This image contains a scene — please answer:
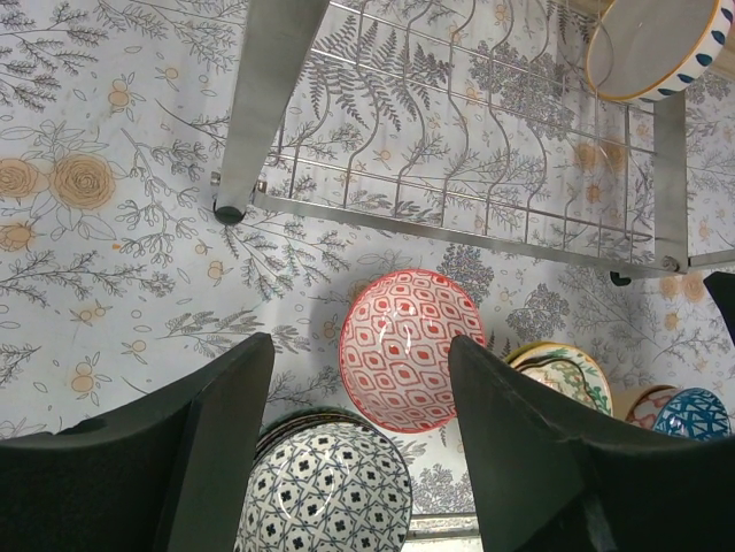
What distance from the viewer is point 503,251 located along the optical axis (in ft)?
1.382

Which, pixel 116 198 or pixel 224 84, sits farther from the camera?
pixel 224 84

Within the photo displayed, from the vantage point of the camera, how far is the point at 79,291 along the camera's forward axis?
0.995 feet

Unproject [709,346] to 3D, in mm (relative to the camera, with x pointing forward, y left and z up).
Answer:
(512, -393, -75)

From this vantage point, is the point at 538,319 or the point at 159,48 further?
the point at 538,319

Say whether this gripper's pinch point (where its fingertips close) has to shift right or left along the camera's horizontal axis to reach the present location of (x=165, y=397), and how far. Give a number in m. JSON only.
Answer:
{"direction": "left", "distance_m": 0.037}

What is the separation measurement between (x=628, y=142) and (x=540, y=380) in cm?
29.4

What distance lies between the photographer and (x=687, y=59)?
334mm

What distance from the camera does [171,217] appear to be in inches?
12.81

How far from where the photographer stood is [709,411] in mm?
394

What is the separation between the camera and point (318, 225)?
362 mm

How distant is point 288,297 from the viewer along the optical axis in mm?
351

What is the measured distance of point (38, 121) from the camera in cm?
30.0

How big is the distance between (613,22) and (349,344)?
0.377 meters

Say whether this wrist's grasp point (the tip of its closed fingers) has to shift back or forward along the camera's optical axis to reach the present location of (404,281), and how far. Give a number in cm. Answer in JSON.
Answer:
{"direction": "forward", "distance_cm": 18.8}

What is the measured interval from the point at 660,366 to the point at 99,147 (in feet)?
1.867

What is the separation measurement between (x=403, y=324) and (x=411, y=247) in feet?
0.223

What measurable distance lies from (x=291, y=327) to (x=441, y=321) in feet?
0.401

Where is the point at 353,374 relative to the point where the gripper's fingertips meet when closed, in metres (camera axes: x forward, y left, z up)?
(0.192, 0.010, -0.052)

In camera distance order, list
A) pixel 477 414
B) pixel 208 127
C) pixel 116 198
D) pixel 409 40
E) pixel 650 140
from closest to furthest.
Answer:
pixel 477 414
pixel 116 198
pixel 208 127
pixel 409 40
pixel 650 140

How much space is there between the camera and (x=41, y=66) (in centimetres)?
30.3

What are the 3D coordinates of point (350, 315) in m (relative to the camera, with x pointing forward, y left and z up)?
(0.309, 0.014, -0.023)

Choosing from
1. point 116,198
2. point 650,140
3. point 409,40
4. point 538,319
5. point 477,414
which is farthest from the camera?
point 650,140

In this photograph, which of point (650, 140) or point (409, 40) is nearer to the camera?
point (409, 40)

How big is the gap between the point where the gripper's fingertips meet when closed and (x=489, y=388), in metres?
0.057

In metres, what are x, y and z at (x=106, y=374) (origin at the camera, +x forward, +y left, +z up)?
(0.306, 0.183, -0.064)

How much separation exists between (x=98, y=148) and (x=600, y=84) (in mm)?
425
